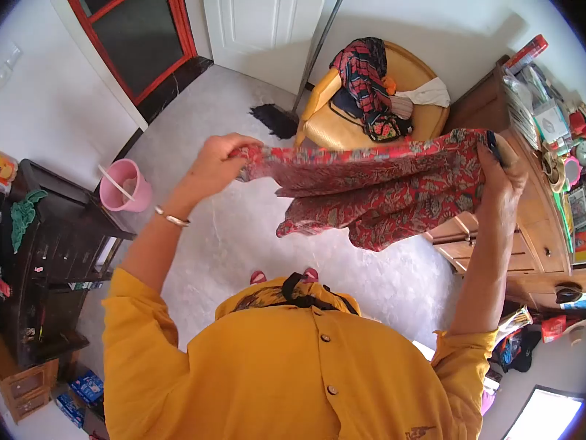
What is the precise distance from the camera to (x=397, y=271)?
1.357m

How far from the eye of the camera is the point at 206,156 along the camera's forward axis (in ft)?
0.922

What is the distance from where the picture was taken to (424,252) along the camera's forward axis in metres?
1.360

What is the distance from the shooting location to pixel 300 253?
1303 millimetres

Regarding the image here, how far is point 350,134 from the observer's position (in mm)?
1026

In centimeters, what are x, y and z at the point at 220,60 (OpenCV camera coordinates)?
(-52.6, -118.8, 131.7)

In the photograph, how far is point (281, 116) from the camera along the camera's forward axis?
1.400 meters

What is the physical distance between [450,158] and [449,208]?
0.067m

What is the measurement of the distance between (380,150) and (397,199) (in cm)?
10.3

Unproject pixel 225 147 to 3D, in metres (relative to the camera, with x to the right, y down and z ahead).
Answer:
(-0.091, -0.100, 0.288)

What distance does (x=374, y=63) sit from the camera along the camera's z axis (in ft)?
2.747

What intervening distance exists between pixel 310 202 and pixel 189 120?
1.187 m

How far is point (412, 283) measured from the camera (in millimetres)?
1346

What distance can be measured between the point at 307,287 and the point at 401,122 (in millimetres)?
996

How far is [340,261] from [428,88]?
108.0 cm

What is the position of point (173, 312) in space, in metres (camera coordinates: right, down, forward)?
(-0.671, 0.524, 1.072)

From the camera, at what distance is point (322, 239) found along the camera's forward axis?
1.329 m
